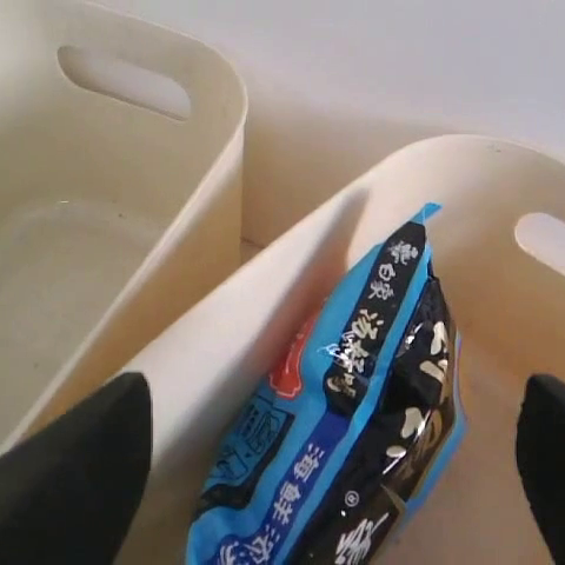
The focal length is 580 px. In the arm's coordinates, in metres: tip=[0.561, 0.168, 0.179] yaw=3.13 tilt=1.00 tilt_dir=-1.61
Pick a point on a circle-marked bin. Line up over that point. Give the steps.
Circle-marked bin: pixel (106, 199)
Going straight down, the gripper lands at: (327, 505)
Offset right in the image ≈ -0.138 m
Offset up in the image ≈ 0.201 m
Image right, in the arm's axes = (cos(yaw), sin(yaw)) = (cos(3.13), sin(3.13)) = (-1.000, 0.012)
Image up, in the arm's axes = (-sin(yaw), cos(yaw)) = (-0.012, -1.000)
Move = offset right * image right + offset up * image up = -0.138 * (-1.000, 0.012) + 0.201 * (-0.012, -1.000) = (0.136, -0.203) m
Goal = tip + move = (0.561, 0.168) + (0.136, -0.203) = (0.697, -0.035) m
Distance to move = sqrt(0.136^2 + (-0.203)^2) = 0.244 m
Lined up before moving (within 0.02 m)? 0.244 >= 0.02, so no
